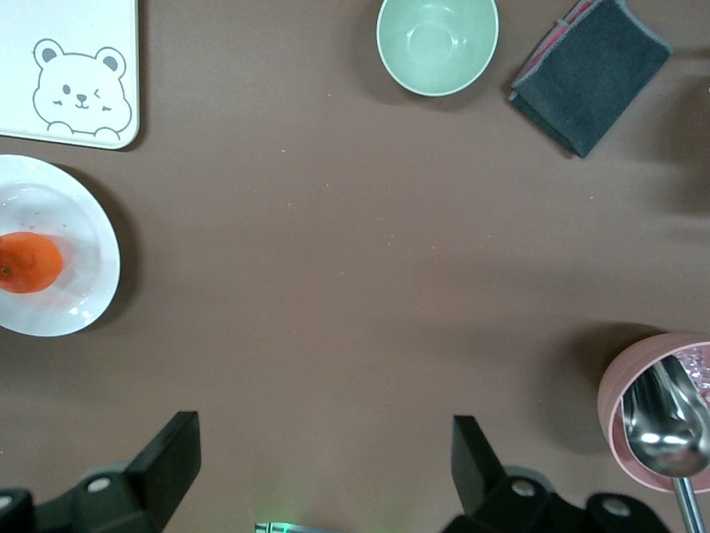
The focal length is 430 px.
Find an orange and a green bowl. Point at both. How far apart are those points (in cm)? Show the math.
Orange: pixel (30, 260), depth: about 49.8 cm
Green bowl: pixel (435, 43), depth: about 46.4 cm
Gap across the image: about 52.3 cm
Depth gap = 49.8 - 46.4 = 3.4 cm
Distance = sqrt(gap across the image^2 + depth gap^2) = sqrt(52.3^2 + 3.4^2) = 52.4 cm
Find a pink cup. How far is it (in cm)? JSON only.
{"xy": [649, 350], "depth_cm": 48.5}
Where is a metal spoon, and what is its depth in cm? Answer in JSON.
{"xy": [667, 416], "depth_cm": 51.3}
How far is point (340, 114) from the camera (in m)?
0.494
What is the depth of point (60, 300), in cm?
55.7
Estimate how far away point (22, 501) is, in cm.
10.2
